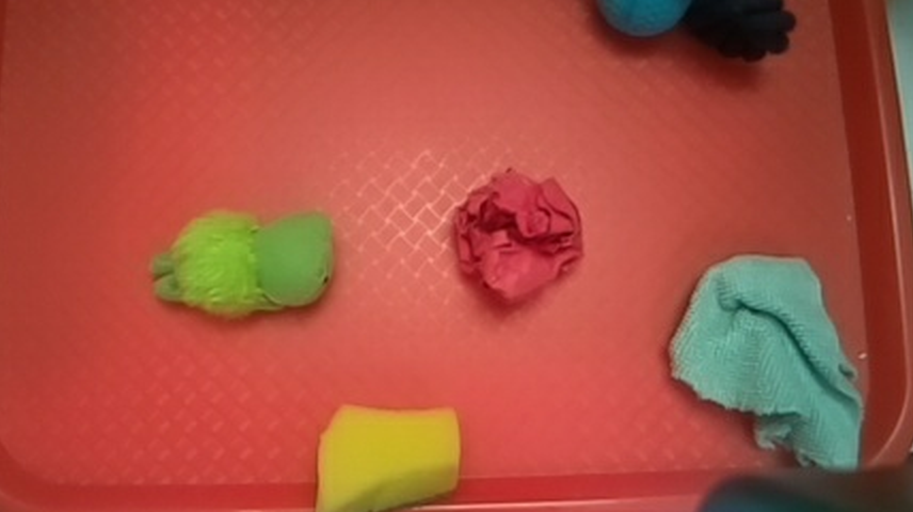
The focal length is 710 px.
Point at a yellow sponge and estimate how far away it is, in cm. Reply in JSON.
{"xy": [387, 461], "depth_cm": 27.3}
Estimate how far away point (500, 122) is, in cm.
30.6
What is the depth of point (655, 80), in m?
0.309
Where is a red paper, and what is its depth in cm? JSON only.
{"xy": [519, 233], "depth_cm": 26.2}
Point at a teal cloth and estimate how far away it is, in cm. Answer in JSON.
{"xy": [771, 357], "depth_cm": 27.7}
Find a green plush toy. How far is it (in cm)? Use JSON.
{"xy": [246, 265], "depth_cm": 27.6}
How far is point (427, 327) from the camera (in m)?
0.298
